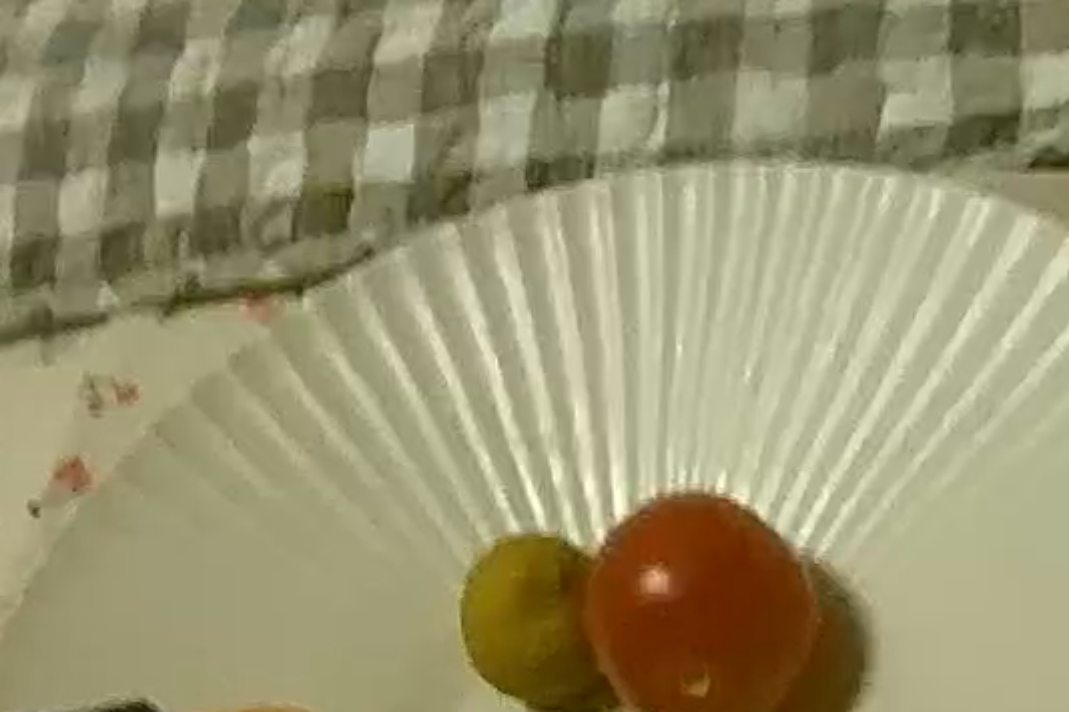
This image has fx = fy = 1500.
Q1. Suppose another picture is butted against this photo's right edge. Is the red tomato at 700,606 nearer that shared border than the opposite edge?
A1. Yes

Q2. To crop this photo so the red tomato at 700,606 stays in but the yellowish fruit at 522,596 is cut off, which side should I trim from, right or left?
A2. Left

